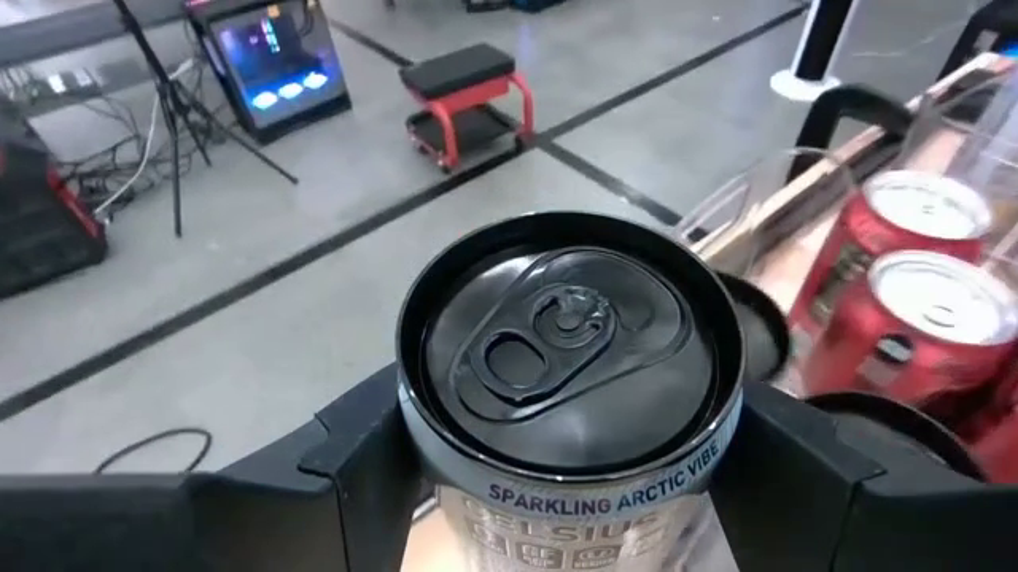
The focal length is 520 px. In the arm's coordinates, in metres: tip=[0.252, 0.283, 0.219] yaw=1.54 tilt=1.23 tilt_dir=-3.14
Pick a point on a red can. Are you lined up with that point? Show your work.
Red can: at (916, 212)
Spot straight below the gripper: (561, 380)
Error right in the picture ≈ 0.184 m
Error up in the picture ≈ 0.149 m
Picture right, in the arm's axes = (cos(yaw), sin(yaw)) = (cos(1.54), sin(1.54)) = (0.031, 1.000)
Picture up, in the arm's axes = (-sin(yaw), cos(yaw)) = (-1.000, 0.031)
Move = error right × picture right + error up × picture up = 0.184 × (0.031, 1.000) + 0.149 × (-1.000, 0.031) = (-0.143, 0.189) m
Goal = tip + move = (0.252, 0.283) + (-0.143, 0.189) = (0.109, 0.472) m
Distance to move = √((-0.143)² + 0.189²) = 0.237 m
Lined up (within 0.02 m)? 0.237 ≥ 0.02, so no
